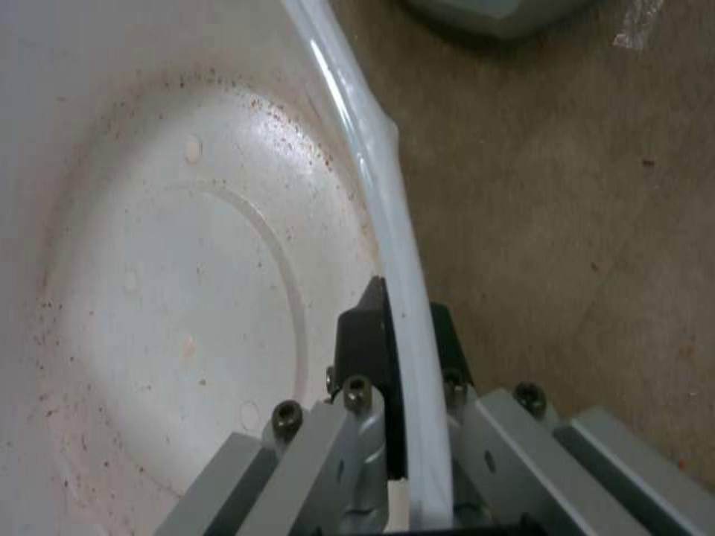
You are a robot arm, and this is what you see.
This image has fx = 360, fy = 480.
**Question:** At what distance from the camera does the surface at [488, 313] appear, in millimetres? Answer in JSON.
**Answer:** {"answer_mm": 712}

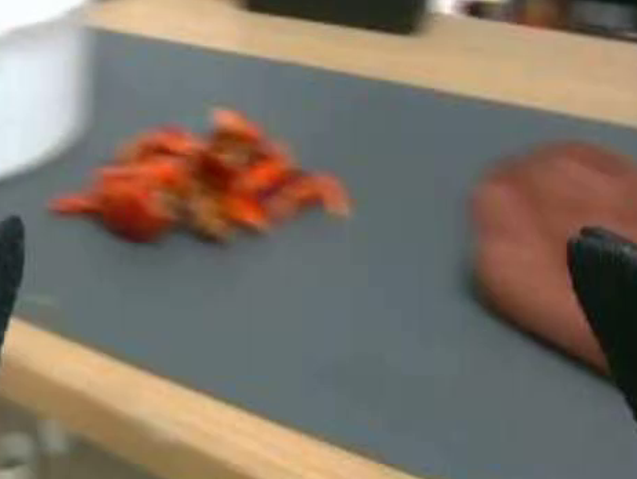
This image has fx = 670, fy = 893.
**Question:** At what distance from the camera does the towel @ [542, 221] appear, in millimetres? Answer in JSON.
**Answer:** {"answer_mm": 448}

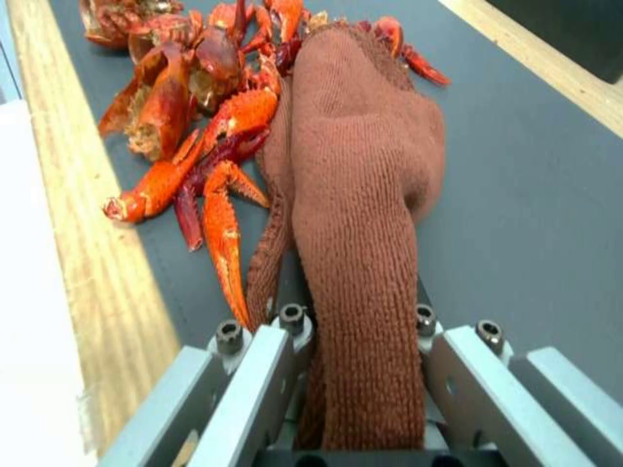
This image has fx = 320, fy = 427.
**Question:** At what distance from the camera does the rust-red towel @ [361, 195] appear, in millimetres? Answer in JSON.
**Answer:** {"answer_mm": 96}

